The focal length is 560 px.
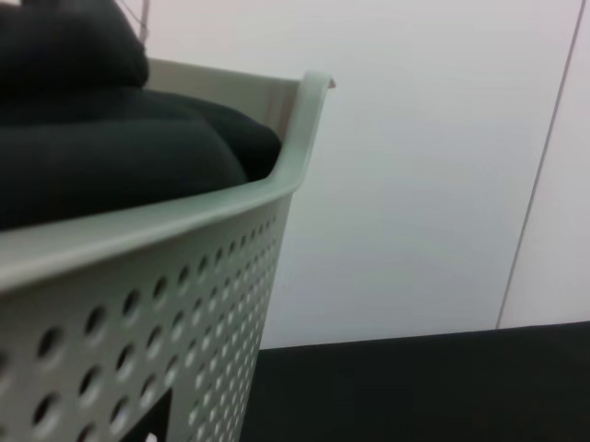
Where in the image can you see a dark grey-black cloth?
(93,138)

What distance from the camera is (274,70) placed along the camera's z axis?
433mm

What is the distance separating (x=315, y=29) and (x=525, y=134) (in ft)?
0.83

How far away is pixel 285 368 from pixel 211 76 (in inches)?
10.95

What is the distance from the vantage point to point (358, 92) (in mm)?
470

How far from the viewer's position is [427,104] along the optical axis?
1.645 ft

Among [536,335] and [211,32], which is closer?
[211,32]

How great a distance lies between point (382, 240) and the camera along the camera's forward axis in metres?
0.53

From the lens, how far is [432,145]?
518 mm

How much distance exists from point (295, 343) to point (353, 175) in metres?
0.17

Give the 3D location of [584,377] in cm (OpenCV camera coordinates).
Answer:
(29.9, 15.5, 57.2)

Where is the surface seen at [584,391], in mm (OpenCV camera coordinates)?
(281, 161, 540)

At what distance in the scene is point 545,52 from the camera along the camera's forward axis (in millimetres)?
538

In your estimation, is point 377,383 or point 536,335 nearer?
point 377,383

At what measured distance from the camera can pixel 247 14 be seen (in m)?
0.41

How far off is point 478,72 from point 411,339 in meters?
0.27

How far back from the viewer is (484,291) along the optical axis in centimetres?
60.6
